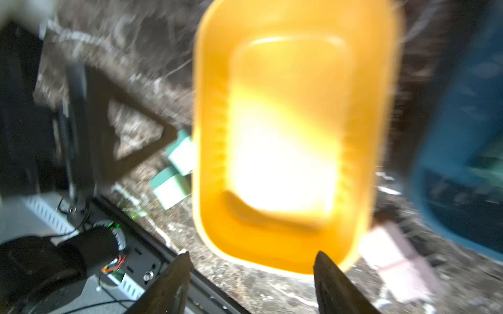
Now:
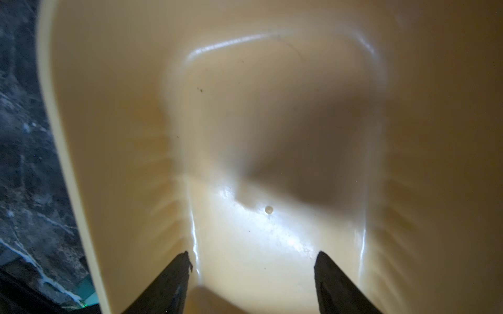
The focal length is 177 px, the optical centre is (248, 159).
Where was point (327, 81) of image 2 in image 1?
[320, 64]
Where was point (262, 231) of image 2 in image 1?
[274, 151]
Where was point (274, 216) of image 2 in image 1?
[282, 141]
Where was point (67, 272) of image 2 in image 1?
[134, 181]
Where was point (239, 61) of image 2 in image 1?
[273, 49]
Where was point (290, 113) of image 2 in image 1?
[298, 80]
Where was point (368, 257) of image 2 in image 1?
[335, 169]
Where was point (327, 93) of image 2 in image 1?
[319, 70]
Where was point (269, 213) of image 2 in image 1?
[280, 140]
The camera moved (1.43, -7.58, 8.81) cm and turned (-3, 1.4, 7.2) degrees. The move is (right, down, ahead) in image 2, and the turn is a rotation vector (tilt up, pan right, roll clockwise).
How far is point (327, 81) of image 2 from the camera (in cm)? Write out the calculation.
Same point in image 1: (320, 64)
Lens distortion: small, but non-square pixels can throw off triangulation
Estimated depth ~ 10.8 cm
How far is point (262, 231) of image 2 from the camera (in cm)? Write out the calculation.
Same point in image 1: (274, 151)
Lens distortion: small
With the camera's turn undone = (274, 151) rotated by (3, -1.4, -7.2) degrees = (268, 139)
Disparity in y = 139 - 231 = -92 px
Pixels from centre = 139 - 159 = -20 px
Depth = (focal length * move down - pixels from centre * move ahead) / disparity = (177 * (-7.58) - (-20) * 8.81) / (-92) = (-1341.66 - (-176.2)) / (-92) = -1165.46 / (-92) = 12.7 cm
